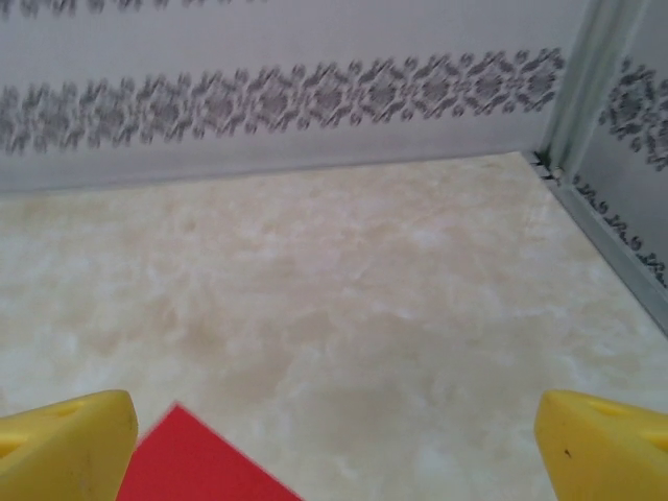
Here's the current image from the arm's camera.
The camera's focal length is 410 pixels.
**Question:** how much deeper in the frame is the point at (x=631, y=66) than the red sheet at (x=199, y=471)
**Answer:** 145 millimetres

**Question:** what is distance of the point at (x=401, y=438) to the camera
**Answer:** 247 millimetres

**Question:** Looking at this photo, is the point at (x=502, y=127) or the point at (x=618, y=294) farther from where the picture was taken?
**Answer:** The point at (x=502, y=127)

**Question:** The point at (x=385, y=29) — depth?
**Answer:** 395 millimetres

